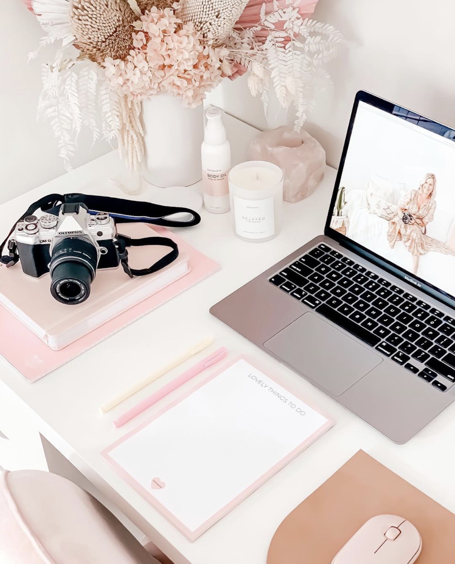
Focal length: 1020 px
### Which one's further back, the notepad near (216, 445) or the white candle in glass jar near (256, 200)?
My answer is the white candle in glass jar.

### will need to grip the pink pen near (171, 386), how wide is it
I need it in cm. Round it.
1 cm wide.

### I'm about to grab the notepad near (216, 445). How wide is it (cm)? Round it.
Probably around 13 cm.

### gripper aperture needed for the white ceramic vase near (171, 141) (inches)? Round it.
About 3 in across.

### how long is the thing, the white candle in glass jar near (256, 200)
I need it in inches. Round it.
That's around 4 in.

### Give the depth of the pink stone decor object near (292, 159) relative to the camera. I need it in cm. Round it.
About 134 cm from the camera.

